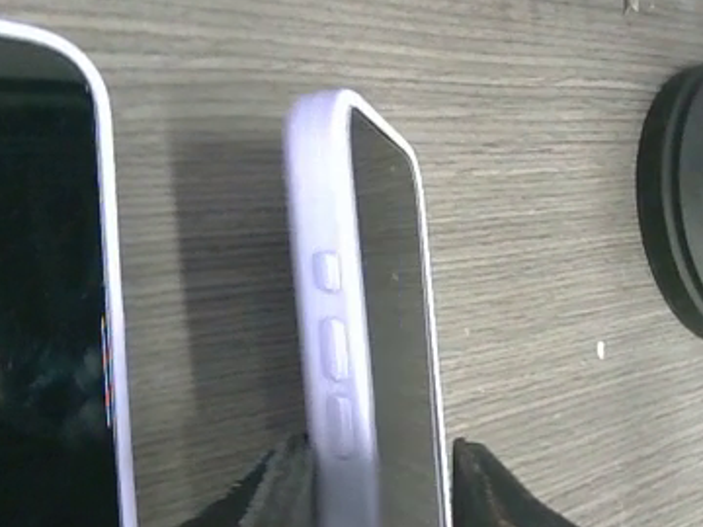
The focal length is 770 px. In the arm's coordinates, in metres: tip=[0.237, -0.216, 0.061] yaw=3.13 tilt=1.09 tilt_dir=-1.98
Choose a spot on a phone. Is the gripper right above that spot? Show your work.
Phone: pixel (383, 321)
Where the gripper would land: (382, 457)
Gap right in the image ~ 0.000 m
Gap up in the image ~ 0.027 m
Image right, in the arm's axes = (cos(yaw), sin(yaw)) = (cos(3.13), sin(3.13)) = (-1.000, 0.012)
Image up, in the arm's axes = (-sin(yaw), cos(yaw)) = (-0.012, -1.000)
Move = gap right * image right + gap up * image up = 0.000 * (-1.000, 0.012) + 0.027 * (-0.012, -1.000) = (0.000, -0.027) m
New position = tip + move = (0.237, -0.216) + (0.000, -0.027) = (0.237, -0.243) m
Length of the move = sqrt(0.000**2 + (-0.027)**2) = 0.027 m
Lined up (within 0.02 m)? 0.027 >= 0.02, so no
